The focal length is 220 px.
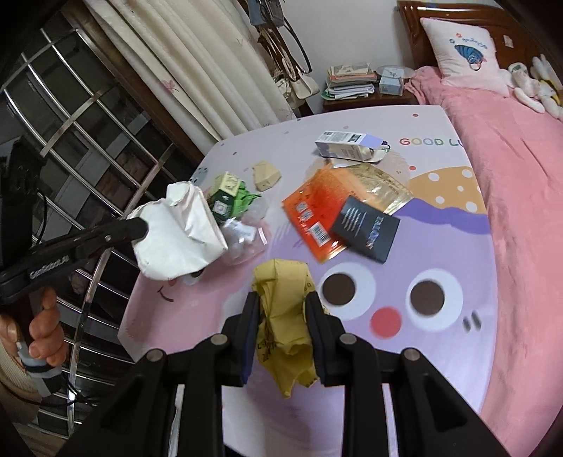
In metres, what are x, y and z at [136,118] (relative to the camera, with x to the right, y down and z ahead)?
(-0.528, -0.448, 0.553)

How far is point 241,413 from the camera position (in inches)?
7.61

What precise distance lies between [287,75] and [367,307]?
95.0 cm

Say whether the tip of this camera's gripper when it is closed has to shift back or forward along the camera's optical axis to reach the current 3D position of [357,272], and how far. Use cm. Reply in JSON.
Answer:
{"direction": "forward", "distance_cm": 10.0}

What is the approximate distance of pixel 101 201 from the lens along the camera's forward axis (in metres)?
0.49

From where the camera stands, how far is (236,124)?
2.074ft

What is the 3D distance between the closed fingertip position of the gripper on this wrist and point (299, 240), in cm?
16.5

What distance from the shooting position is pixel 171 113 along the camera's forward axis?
1.767 feet

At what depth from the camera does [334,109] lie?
0.84 meters

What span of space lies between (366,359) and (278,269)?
0.233ft

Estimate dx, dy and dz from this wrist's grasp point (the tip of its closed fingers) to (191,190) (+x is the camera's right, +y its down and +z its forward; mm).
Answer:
(-78, -80, 40)

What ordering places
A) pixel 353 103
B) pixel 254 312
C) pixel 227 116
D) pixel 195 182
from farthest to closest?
pixel 353 103 > pixel 227 116 > pixel 195 182 > pixel 254 312

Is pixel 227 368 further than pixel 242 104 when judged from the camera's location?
No

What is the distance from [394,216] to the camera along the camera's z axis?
24.0 cm

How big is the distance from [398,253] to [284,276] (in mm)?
161

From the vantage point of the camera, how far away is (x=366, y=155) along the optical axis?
0.968 ft

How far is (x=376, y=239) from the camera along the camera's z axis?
0.22 meters

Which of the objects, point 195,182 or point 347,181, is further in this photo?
point 195,182

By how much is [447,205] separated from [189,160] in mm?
860

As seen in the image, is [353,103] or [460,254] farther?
[353,103]

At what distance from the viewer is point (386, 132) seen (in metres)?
0.32

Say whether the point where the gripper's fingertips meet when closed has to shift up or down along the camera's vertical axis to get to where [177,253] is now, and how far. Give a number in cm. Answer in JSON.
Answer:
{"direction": "up", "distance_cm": 2.7}

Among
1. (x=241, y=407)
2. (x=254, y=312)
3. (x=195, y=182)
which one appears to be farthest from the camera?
(x=195, y=182)

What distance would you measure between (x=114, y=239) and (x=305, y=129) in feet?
1.43

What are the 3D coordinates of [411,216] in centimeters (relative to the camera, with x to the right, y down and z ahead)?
(16.0, -3.2, 23.0)

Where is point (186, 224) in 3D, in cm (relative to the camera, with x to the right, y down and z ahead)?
(-7.9, -1.5, 16.7)

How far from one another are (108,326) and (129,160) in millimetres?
571
